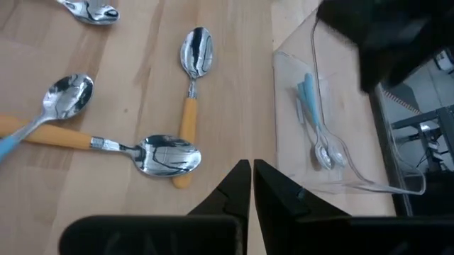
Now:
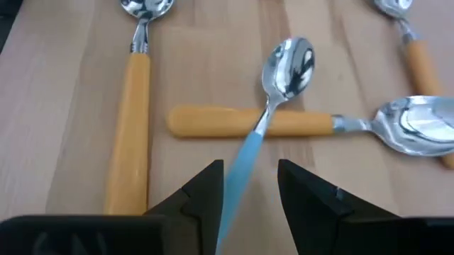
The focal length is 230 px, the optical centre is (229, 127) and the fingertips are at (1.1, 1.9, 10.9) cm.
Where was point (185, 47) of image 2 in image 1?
out of view
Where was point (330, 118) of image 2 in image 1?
[90, 138]
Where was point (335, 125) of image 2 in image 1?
[93, 144]
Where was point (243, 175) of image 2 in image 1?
out of view
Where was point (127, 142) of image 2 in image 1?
out of view
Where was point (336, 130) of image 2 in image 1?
[93, 148]
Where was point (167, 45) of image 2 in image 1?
out of view
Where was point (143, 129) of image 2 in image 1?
out of view
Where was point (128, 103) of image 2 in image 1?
out of view
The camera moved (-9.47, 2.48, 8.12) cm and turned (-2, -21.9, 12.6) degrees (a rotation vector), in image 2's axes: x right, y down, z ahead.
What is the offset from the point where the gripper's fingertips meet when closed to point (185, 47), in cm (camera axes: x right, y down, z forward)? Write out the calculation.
Same point in image 1: out of view, so can't triangulate
Depth ≈ 16.0 cm
Right of the camera = (x − centre x) × depth / focal length = (185 − 229) × 16.0 / 230 = -3.1 cm
Down from the camera = (y − centre y) × depth / focal length = (47 − 127) × 16.0 / 230 = -5.6 cm
From the fingertips = (right, down, depth) − fingertips = (-3.1, -5.6, 16.0) − (1.1, 1.9, 10.9) = (-4.2, -7.5, 5.1) cm
Would the fingertips close on that exact spot? no
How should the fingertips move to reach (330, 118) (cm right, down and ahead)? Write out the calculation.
Same point in image 1: (90, 138)
Lens distortion: small
Corrected for the turn = (90, 138) rotated by (2, 21.9, -12.6) degrees = (195, 146)
Disparity in x = 195 − 330 = -135 px
Pixels from centre = 195 − 229 = -34 px
Depth = (focal length × move right − pixels from centre × move ahead) / disparity = (230 × (-9.47) − (-34) × 8.12) / (-135) = (-2178.1 − (-276.08)) / (-135) = -1902.02 / (-135) = 14.1 cm
Right of the camera = (x − centre x) × depth / focal length = (330 − 229) × 14.1 / 230 = 6.2 cm
Down from the camera = (y − centre y) × depth / focal length = (118 − 127) × 14.1 / 230 = -0.6 cm
From the fingertips = (right, down, depth) − fingertips = (6.2, -0.6, 14.1) − (1.1, 1.9, 10.9) = (5.1, -2.5, 3.2) cm
Would the fingertips close on that exact spot? no
